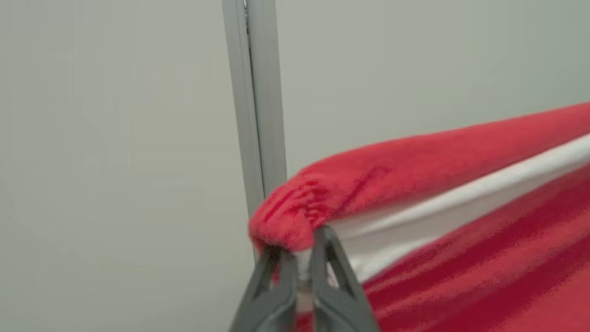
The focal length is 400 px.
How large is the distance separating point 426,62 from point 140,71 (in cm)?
48.5

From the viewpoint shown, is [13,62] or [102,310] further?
[102,310]

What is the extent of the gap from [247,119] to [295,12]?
0.533ft

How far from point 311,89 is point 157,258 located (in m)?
0.337

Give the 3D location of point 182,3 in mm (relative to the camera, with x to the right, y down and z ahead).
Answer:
(-135, -193, 510)

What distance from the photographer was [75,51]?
0.463 m

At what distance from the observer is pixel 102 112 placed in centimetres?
49.2

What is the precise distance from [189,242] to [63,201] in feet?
0.571

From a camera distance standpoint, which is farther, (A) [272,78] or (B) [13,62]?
(A) [272,78]

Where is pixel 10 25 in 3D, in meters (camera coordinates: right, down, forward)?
(-0.289, -0.143, 0.428)

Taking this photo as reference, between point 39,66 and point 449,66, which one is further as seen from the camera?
point 449,66

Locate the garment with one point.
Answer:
(524, 239)

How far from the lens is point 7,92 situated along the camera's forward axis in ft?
1.443

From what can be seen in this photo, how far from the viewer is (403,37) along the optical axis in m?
0.693

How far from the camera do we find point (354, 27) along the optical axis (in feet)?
2.102

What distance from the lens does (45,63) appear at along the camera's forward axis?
0.451 metres

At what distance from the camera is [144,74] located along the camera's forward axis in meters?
0.507

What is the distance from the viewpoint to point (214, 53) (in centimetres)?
54.7
